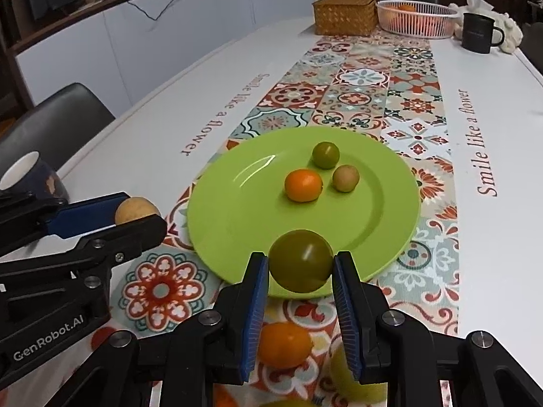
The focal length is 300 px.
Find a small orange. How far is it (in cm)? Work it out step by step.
Pixel: (302, 184)
Edge pixels: (284, 185), (322, 185)
Size in the image = 322 - 284 = 38 px
True size ≈ 3.5 cm
Depth = focal length · true size / size in the image = 300 · 3.5 / 38 = 27.6 cm
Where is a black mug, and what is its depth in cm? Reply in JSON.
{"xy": [477, 26], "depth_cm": 59.4}
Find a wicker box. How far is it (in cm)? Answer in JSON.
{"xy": [343, 13], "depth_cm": 71.6}
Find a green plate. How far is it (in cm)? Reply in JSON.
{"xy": [240, 210], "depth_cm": 28.8}
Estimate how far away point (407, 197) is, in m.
0.261
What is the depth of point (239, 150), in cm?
33.9
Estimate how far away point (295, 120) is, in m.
0.419
